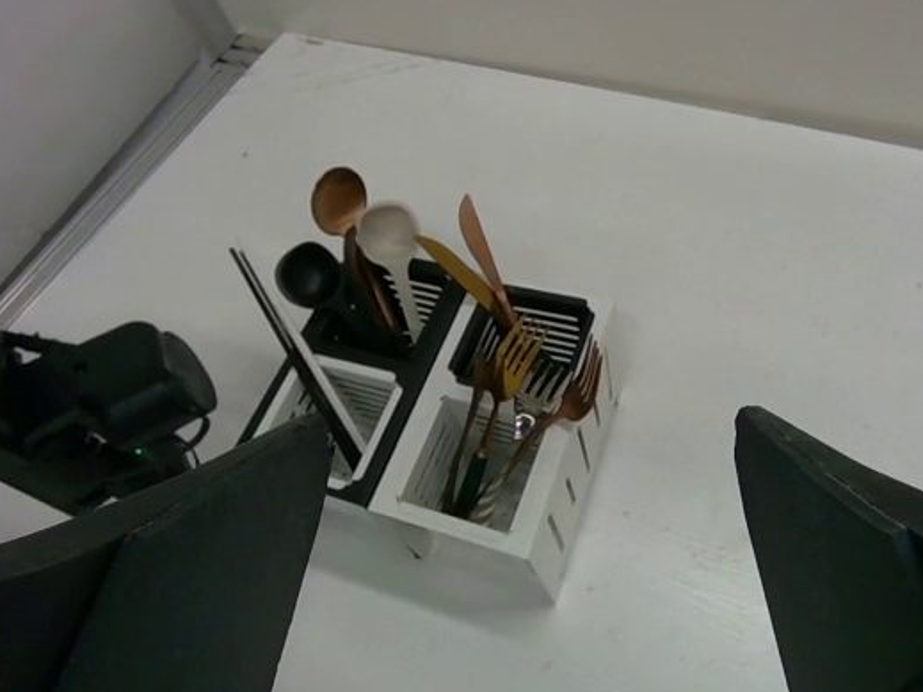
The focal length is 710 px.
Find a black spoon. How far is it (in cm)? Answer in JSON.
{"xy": [308, 273], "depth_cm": 50.8}
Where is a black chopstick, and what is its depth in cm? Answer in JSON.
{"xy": [288, 349], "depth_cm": 48.5}
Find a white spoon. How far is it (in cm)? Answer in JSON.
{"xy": [390, 230], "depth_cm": 51.0}
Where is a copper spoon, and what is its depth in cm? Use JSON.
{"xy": [338, 189], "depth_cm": 51.0}
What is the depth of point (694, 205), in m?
0.69
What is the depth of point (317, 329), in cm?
50.7
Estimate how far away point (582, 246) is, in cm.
68.5
